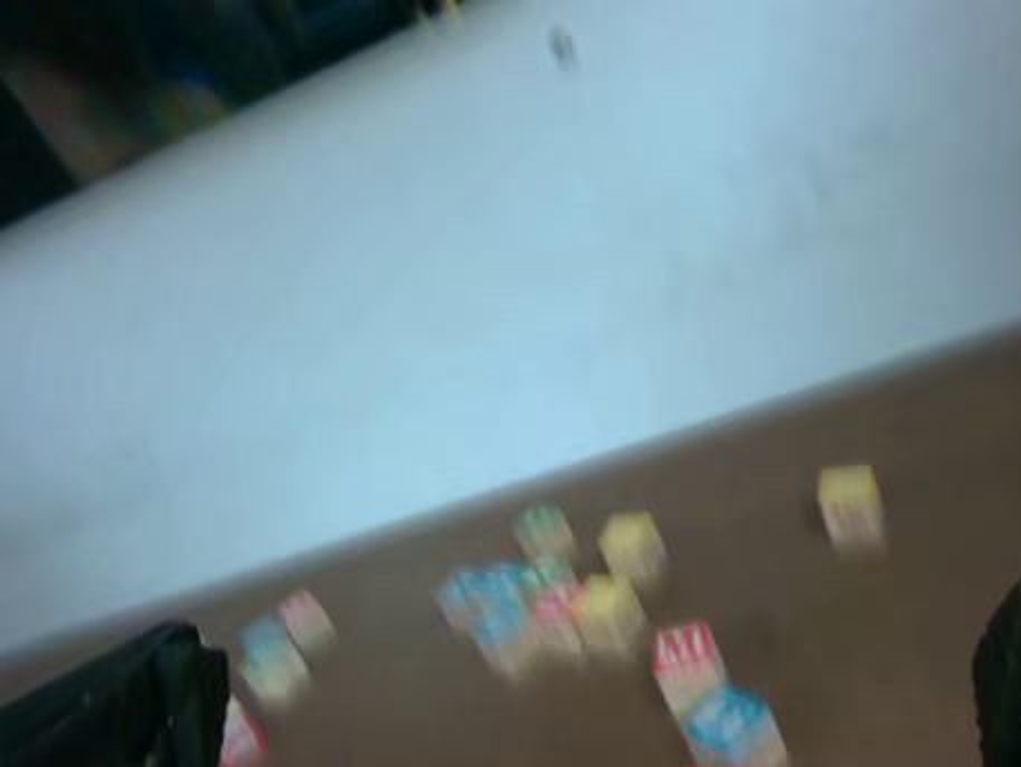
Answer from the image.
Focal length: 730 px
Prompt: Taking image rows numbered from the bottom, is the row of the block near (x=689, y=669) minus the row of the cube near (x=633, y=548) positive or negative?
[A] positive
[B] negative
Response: [B] negative

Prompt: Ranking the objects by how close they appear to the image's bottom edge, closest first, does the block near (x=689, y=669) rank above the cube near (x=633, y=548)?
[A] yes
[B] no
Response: [A] yes

